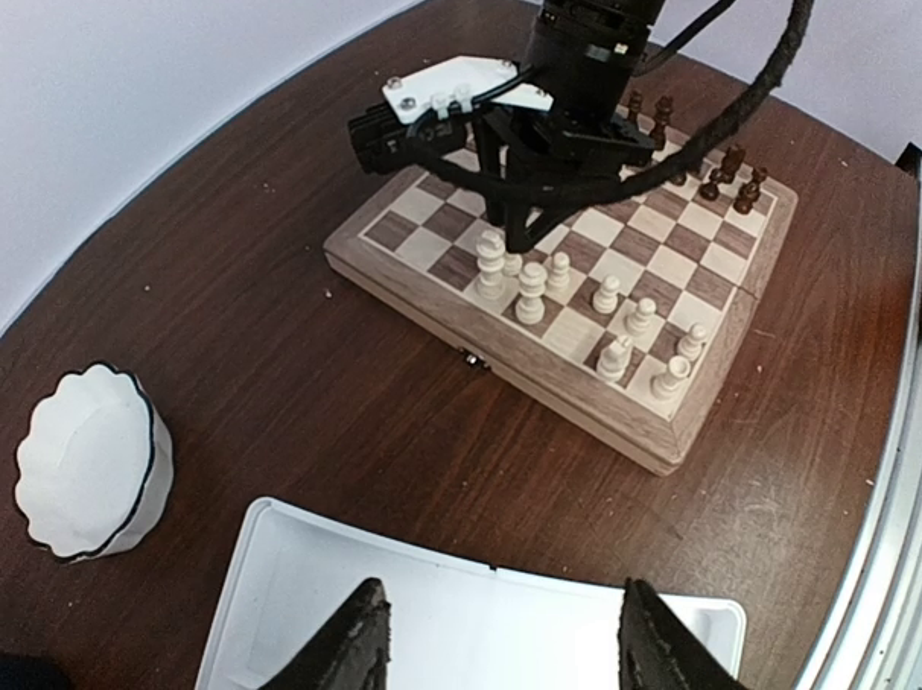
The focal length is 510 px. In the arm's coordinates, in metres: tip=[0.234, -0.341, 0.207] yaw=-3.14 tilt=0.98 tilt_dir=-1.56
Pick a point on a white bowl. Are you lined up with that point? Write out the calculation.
White bowl: at (96, 450)
Going straight down, the gripper lands at: (507, 618)
Error right in the image ≈ -0.302 m
Error up in the image ≈ 0.077 m
Image right, in the arm's axes = (cos(yaw), sin(yaw)) = (cos(-3.14), sin(-3.14)) = (-1.000, -0.002)
Image up, in the arm's axes = (-sin(yaw), cos(yaw)) = (0.002, -1.000)
Move = error right * image right + error up * image up = -0.302 * (-1.000, -0.002) + 0.077 * (0.002, -1.000) = (0.302, -0.076) m
New position = tip + move = (0.234, -0.341) + (0.302, -0.076) = (0.536, -0.417) m
Length of the move = sqrt(0.302^2 + (-0.076)^2) = 0.311 m
Lined up (within 0.02 m)? 0.311 >= 0.02, so no
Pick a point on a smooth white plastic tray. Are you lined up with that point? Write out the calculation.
Smooth white plastic tray: at (475, 625)
Going straight down, the gripper lands at: (507, 618)
Error right in the image ≈ -0.018 m
Error up in the image ≈ -0.004 m
Image right, in the arm's axes = (cos(yaw), sin(yaw)) = (cos(-3.14), sin(-3.14)) = (-1.000, -0.002)
Image up, in the arm's axes = (-sin(yaw), cos(yaw)) = (0.002, -1.000)
Move = error right * image right + error up * image up = -0.018 * (-1.000, -0.002) + (-0.004) * (0.002, -1.000) = (0.018, 0.004) m
New position = tip + move = (0.234, -0.341) + (0.018, 0.004) = (0.252, -0.337) m
Length of the move = sqrt(0.018^2 + 0.004^2) = 0.018 m
Lined up (within 0.02 m)? 0.018 < 0.02, so yes
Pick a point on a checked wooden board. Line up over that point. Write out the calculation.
Checked wooden board: at (680, 250)
Going straight down, the gripper lands at: (507, 618)
Error right in the image ≈ 0.125 m
Error up in the image ≈ 0.240 m
Image right, in the arm's axes = (cos(yaw), sin(yaw)) = (cos(-3.14), sin(-3.14)) = (-1.000, -0.002)
Image up, in the arm's axes = (-sin(yaw), cos(yaw)) = (0.002, -1.000)
Move = error right * image right + error up * image up = 0.125 * (-1.000, -0.002) + 0.240 * (0.002, -1.000) = (-0.125, -0.240) m
New position = tip + move = (0.234, -0.341) + (-0.125, -0.240) = (0.109, -0.581) m
Length of the move = sqrt((-0.125)^2 + (-0.240)^2) = 0.271 m
Lined up to begin with (within 0.02 m)? 0.271 >= 0.02, so no
